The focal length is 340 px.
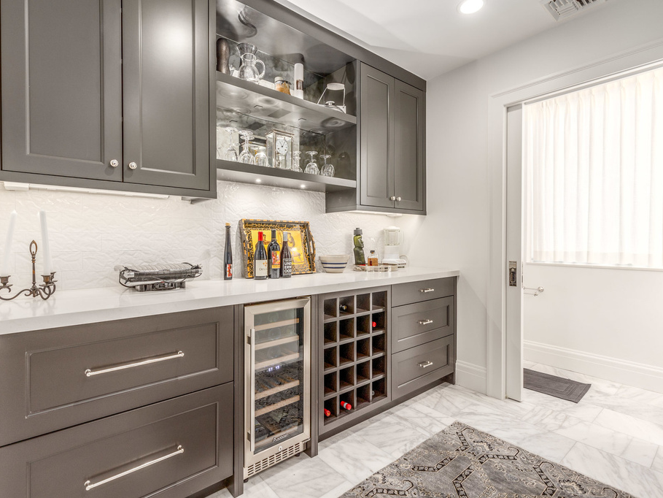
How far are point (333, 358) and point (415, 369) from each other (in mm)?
825

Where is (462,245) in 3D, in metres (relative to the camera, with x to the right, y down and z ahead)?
(1.13, -0.03, 2.93)

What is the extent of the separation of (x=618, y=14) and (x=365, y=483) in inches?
122

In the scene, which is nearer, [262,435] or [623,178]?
[262,435]

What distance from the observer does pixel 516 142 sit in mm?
2600

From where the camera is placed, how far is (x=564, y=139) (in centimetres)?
332

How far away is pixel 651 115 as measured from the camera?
2821 mm

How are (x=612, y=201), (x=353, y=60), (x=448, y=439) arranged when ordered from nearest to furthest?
(x=448, y=439), (x=353, y=60), (x=612, y=201)

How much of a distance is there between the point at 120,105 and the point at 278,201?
121 centimetres

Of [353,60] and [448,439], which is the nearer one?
[448,439]

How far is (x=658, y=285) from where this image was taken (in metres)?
2.78

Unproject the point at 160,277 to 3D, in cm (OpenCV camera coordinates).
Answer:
(-86, 14, 171)

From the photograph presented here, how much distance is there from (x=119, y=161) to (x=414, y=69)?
249 centimetres

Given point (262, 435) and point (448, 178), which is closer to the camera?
point (262, 435)

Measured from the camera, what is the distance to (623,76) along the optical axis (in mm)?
2156

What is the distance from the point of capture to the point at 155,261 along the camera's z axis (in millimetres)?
1983

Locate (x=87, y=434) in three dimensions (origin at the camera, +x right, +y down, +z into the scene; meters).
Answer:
(-0.89, 0.68, 1.24)

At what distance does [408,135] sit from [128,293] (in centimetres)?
249

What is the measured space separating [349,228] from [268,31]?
1615 mm

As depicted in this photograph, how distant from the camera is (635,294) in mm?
2895

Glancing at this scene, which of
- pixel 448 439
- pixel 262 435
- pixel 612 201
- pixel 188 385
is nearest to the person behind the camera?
pixel 188 385

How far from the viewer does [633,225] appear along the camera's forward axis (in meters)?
2.93

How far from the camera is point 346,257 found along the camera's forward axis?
8.91 feet
